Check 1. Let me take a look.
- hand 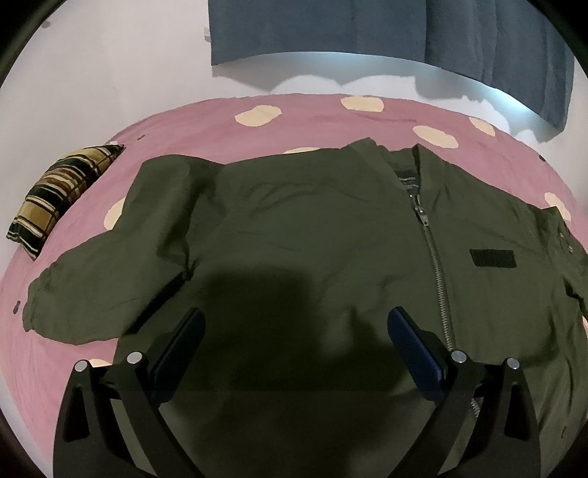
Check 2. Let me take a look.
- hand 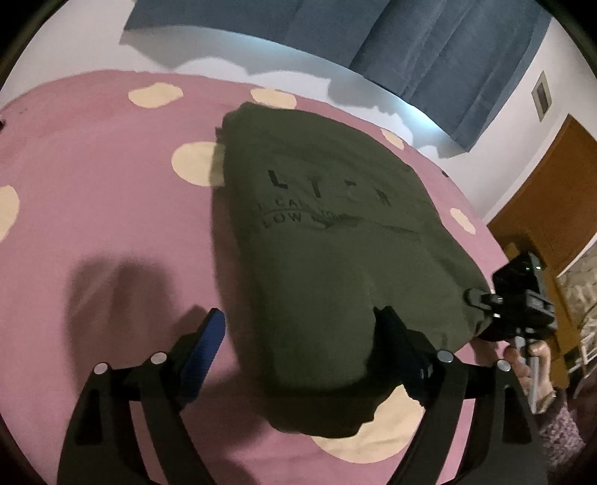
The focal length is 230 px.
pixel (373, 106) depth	725mm
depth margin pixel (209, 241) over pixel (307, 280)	60mm
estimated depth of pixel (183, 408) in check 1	121mm
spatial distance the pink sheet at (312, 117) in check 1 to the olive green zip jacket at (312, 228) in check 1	299mm
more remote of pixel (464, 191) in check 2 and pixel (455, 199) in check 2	pixel (464, 191) in check 2
